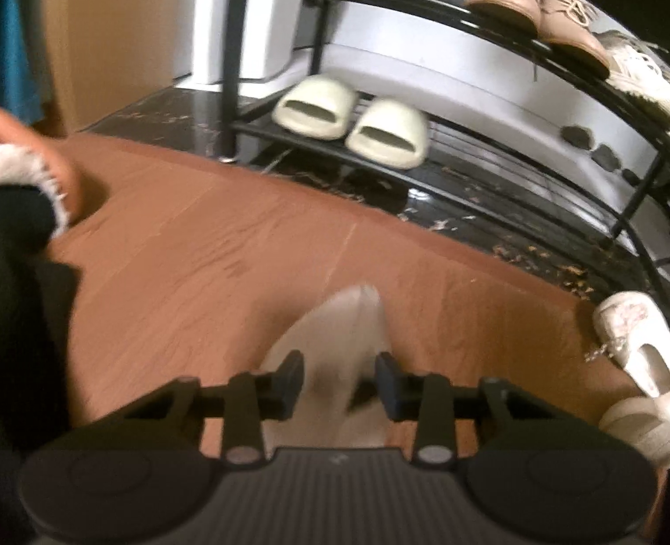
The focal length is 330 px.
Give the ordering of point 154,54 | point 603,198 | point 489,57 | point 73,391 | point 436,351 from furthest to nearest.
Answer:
1. point 489,57
2. point 603,198
3. point 154,54
4. point 436,351
5. point 73,391

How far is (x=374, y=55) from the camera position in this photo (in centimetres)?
131.0

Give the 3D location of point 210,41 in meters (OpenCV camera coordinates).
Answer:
(-0.296, -0.549, 0.585)

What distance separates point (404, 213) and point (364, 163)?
0.278 ft

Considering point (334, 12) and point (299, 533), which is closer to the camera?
point (299, 533)

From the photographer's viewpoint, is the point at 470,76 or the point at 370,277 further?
the point at 470,76

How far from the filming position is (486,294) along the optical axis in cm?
33.6

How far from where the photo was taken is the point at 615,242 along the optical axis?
534 mm

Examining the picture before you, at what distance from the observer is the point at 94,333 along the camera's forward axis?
222 mm

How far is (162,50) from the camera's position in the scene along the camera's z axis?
54.3cm

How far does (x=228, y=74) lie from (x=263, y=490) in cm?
41.8

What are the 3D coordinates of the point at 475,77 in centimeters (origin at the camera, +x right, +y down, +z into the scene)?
(69.0, -97.2, 129.1)

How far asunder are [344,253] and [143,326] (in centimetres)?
20.9

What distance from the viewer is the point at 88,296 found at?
24.4cm

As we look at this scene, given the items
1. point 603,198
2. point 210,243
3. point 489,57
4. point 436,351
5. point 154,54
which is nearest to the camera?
point 436,351

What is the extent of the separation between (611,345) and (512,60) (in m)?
1.532

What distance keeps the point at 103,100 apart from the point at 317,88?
457mm

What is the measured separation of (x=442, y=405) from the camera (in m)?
0.080

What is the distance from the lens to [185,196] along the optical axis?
35.7cm

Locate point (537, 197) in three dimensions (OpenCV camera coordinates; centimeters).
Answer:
(41.1, -15.6, 55.7)

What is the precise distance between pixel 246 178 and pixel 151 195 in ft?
0.414

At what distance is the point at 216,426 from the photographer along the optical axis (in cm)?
20.1

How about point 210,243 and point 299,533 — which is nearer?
point 299,533
